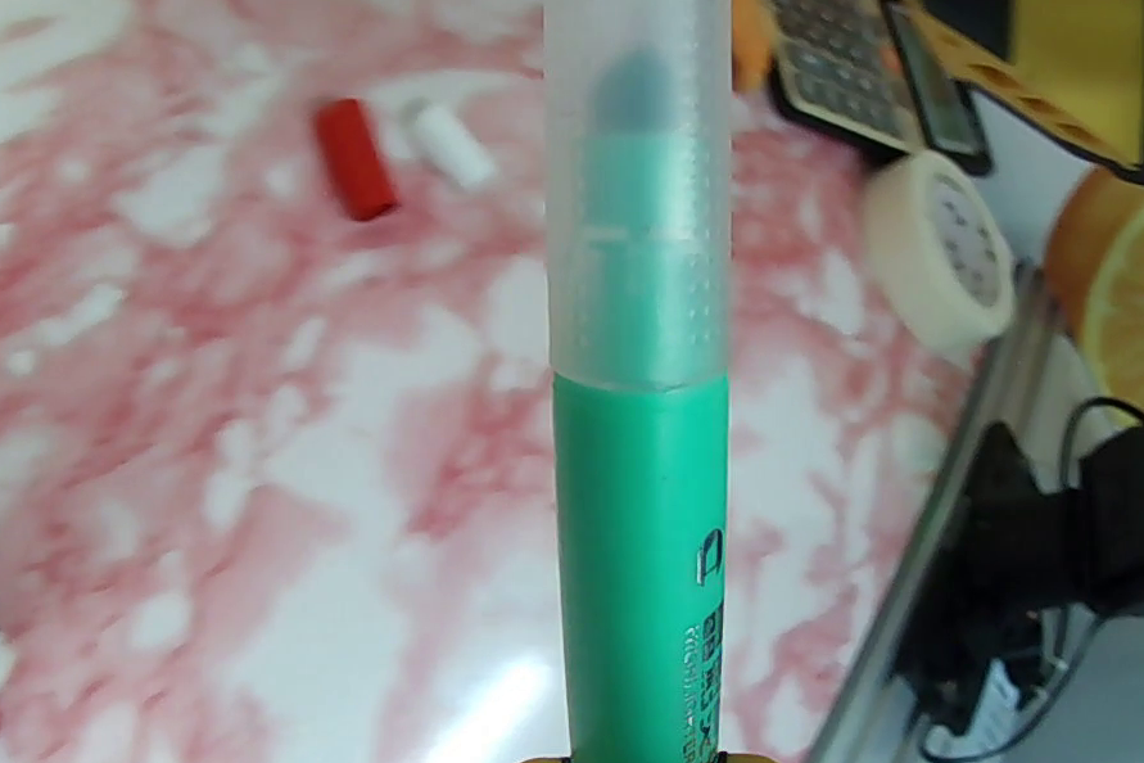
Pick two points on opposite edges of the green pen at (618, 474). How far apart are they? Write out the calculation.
Physical span ~ 1.4 cm
Edges: (556, 474), (726, 474)
Span in pixels = 726 - 556 = 170 px
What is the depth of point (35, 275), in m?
0.186
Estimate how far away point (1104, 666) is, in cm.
54.7
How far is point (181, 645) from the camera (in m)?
0.188
